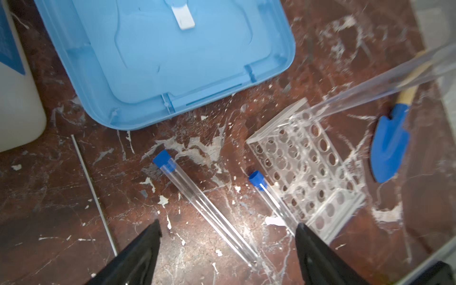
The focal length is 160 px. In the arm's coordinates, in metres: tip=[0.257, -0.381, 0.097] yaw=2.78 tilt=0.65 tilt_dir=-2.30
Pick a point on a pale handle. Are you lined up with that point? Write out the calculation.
Pale handle: pixel (406, 96)
Spot straight below the gripper: (204, 201)
Gap right in the picture ≈ 0.315 m
Gap up in the picture ≈ 0.136 m
Picture right, in the arm's axes = (cos(yaw), sin(yaw)) = (cos(2.78), sin(2.78)) = (-0.935, 0.354)
Picture up, in the arm's axes = (-sin(yaw), cos(yaw)) = (-0.354, -0.935)
Move = gap right × picture right + gap up × picture up = 0.315 × (-0.935, 0.354) + 0.136 × (-0.354, -0.935) = (-0.343, -0.016) m
Goal = tip + move = (0.257, -0.381) + (-0.343, -0.016) = (-0.086, -0.397) m
Length of the move = √((-0.343)² + (-0.016)²) = 0.343 m
Lined up (within 0.02 m)? 0.343 ≥ 0.02, so no
